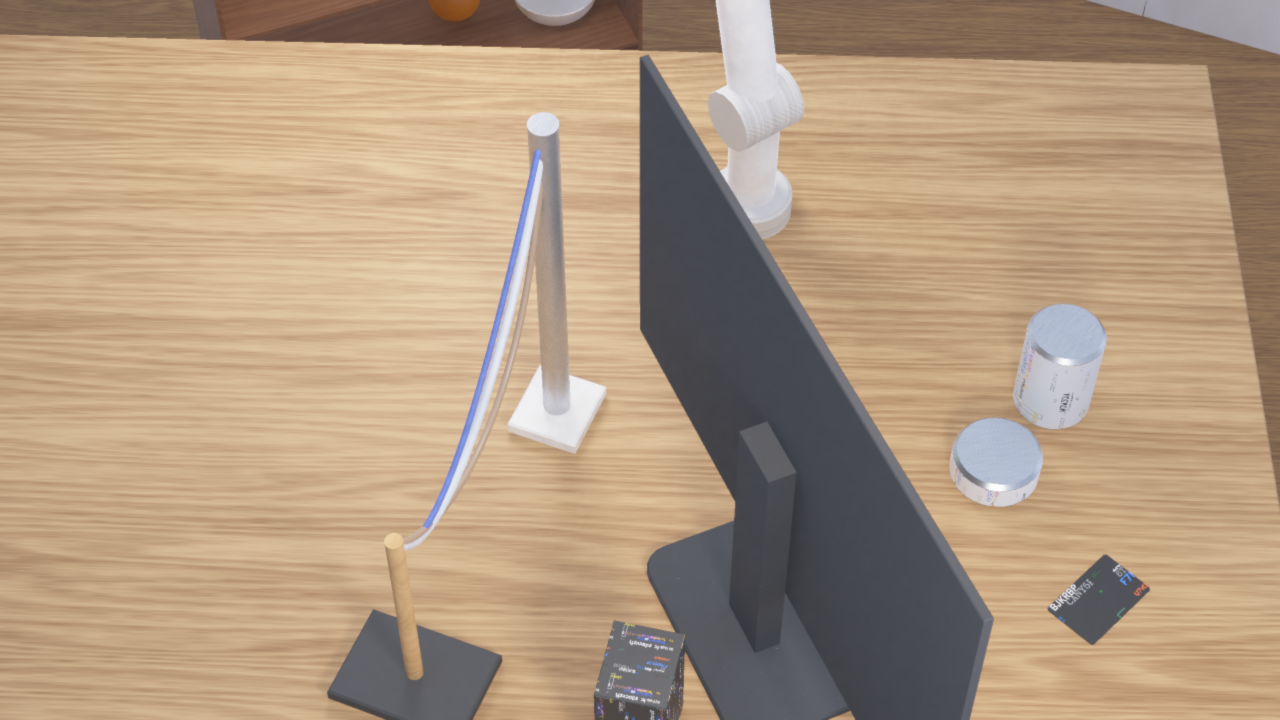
**Which has the larger depth value, the surface at [26, 26] or the monitor at [792, 480]?**
Of the two, the surface at [26, 26] and the monitor at [792, 480], the farther is the surface at [26, 26].

**quick q: the box at [641, 675] farther from cam than the surface at [1112, 361]? True or false?**
false

**In this picture, how far from the camera is the can at [995, 462]? A rough figure will do.**
The z-distance from the camera to the can at [995, 462] is 2.1 metres.

**From this vantage point, how far off is the surface at [508, 503]? A rough figure will do.**
The distance between the lens and the surface at [508, 503] is 2.1 metres.

**What's the camera's distance to the surface at [87, 98]? A rough figure will do.**
From the lens, the surface at [87, 98] is about 2.4 metres away.

**How far away does the surface at [815, 602] sit from the point where this was shot? A rough figure will do.**
The camera sees the surface at [815, 602] at a depth of 1.9 metres.

**Depth to the card at [1098, 599], please. A rough figure will do.**
The scene depth at the card at [1098, 599] is 2.1 metres.

**What's the distance to the surface at [985, 262] from the camera position? A rough figure will do.**
From where the picture was taken, the surface at [985, 262] is about 2.3 metres away.

